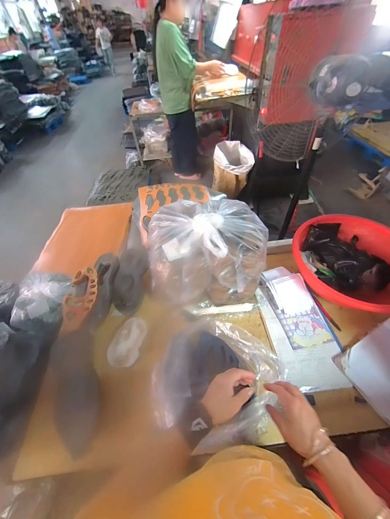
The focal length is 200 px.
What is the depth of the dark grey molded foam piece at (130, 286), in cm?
76.9
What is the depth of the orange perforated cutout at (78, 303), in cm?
67.4
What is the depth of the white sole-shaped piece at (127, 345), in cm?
66.9
